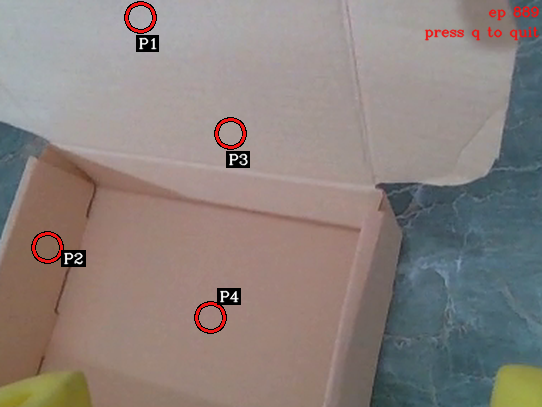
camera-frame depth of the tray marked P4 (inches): 9
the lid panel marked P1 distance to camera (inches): 6
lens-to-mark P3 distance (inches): 7
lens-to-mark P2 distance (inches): 10
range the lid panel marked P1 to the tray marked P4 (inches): 5
